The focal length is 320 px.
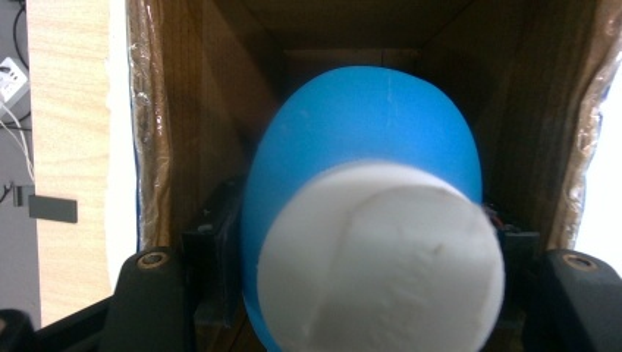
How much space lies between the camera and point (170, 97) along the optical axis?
80 mm

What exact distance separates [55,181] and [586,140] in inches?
13.83

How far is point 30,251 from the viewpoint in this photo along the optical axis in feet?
2.963

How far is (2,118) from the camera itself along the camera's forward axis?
0.788 m

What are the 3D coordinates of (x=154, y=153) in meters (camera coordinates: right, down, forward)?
(-0.038, -0.006, 0.077)

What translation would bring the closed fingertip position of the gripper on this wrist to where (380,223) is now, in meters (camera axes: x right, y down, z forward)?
(0.003, 0.001, -0.056)

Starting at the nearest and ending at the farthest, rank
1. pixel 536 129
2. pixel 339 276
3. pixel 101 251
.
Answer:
pixel 339 276, pixel 536 129, pixel 101 251

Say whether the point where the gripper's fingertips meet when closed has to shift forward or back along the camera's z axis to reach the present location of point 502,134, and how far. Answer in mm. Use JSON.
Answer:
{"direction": "back", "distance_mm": 32}

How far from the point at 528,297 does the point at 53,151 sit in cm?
34.1

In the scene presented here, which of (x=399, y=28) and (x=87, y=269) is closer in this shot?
(x=399, y=28)

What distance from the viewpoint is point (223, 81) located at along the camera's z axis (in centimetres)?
11.5

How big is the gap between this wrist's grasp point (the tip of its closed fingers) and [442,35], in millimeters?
115

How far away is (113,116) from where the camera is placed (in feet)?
0.806

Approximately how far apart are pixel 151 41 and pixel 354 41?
0.507 feet

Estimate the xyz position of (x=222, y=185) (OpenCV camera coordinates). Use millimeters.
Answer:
(-27, 3, 97)

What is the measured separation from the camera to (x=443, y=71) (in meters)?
0.157

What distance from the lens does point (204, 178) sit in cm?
9.4

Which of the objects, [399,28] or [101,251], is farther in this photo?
[101,251]

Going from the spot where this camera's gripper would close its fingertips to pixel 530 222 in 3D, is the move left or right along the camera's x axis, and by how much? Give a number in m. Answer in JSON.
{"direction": "right", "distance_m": 0.037}

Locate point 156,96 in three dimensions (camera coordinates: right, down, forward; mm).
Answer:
(-37, -19, 75)

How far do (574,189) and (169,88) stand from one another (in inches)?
3.72

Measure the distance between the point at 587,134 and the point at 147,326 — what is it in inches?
3.57

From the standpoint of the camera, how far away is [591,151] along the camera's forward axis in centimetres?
6.5

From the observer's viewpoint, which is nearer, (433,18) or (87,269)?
(433,18)

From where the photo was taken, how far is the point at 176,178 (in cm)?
8.5

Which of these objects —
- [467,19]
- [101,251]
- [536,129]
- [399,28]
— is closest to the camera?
[536,129]
